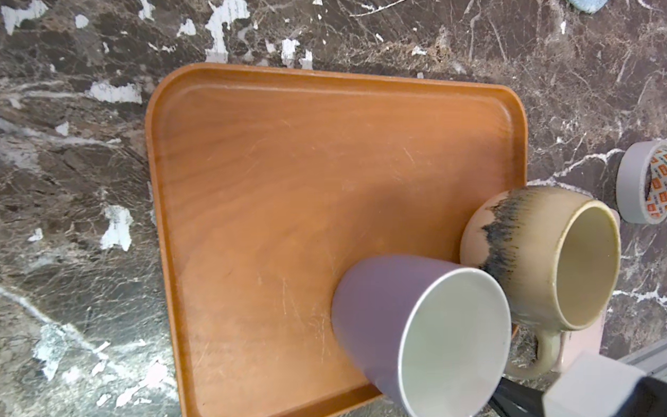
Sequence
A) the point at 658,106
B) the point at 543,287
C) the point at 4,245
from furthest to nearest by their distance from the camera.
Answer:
the point at 658,106 → the point at 543,287 → the point at 4,245

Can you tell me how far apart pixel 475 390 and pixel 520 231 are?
10.3cm

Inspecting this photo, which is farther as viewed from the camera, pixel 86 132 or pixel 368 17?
pixel 368 17

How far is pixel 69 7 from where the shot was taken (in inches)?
7.24

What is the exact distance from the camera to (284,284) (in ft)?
0.778

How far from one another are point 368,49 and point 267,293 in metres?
0.176

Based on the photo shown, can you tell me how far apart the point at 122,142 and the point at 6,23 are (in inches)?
2.62

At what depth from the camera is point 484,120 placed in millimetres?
318

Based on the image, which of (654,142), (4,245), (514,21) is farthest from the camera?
(654,142)

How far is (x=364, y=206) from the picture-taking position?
264 mm

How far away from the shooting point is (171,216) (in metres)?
0.204

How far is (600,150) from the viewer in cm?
41.2

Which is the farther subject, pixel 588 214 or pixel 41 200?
pixel 588 214

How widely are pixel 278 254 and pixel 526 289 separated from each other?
0.551 feet

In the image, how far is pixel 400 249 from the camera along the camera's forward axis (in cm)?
28.1

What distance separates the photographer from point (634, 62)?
43.3 cm

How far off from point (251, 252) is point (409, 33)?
193mm

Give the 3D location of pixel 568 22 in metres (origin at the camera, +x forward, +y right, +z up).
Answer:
(0.370, 0.232, 0.171)

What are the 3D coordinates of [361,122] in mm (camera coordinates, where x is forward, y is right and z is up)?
(260, 19, 56)

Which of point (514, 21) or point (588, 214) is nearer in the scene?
point (588, 214)

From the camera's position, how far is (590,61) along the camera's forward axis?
39.2 centimetres

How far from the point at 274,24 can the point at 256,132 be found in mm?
65

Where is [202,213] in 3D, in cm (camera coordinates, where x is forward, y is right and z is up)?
(21.2, -7.8, -0.3)
